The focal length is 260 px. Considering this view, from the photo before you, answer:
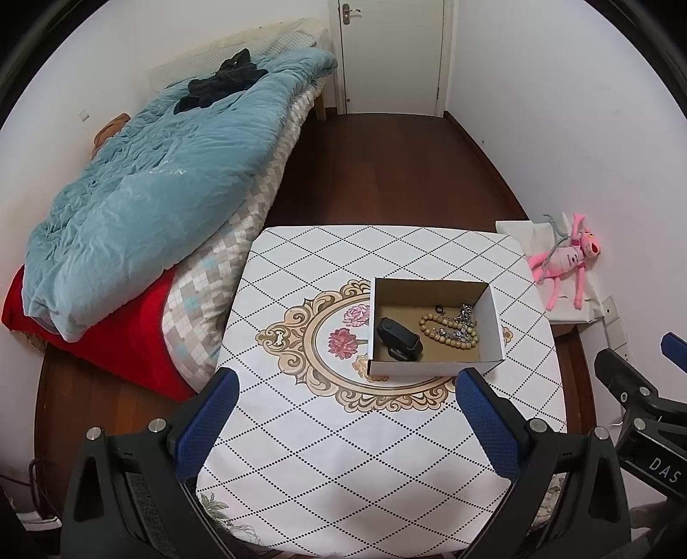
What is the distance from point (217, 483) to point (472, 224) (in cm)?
133.3

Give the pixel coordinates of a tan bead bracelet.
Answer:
(430, 329)

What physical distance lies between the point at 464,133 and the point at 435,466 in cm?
209.0

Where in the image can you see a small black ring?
(439, 308)

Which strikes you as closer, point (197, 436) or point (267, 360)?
point (197, 436)

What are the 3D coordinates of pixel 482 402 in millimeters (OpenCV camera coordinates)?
(52, 41, 84)

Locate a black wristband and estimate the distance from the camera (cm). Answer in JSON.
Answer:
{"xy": [397, 340], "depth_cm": 33.7}

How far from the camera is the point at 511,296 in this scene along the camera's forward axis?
16.28 inches

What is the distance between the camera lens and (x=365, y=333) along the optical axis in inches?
15.60

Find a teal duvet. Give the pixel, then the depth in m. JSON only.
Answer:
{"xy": [142, 207], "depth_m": 0.359}

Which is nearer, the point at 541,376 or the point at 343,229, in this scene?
the point at 541,376

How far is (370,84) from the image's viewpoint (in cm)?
166.6

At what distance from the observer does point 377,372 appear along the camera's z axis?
0.341 m

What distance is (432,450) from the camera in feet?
0.971

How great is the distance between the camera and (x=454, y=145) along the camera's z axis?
1.587 m

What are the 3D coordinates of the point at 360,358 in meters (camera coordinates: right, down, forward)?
(0.022, 0.096, 0.376)

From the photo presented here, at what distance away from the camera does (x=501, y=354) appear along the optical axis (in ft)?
0.964

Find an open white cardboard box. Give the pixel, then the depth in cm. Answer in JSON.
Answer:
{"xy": [492, 320], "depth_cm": 33.0}

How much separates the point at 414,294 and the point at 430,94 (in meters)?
2.219

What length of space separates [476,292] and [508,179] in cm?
123.4

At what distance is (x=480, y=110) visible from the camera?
1.271 metres

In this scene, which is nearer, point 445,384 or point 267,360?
point 445,384

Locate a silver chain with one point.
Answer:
(466, 316)
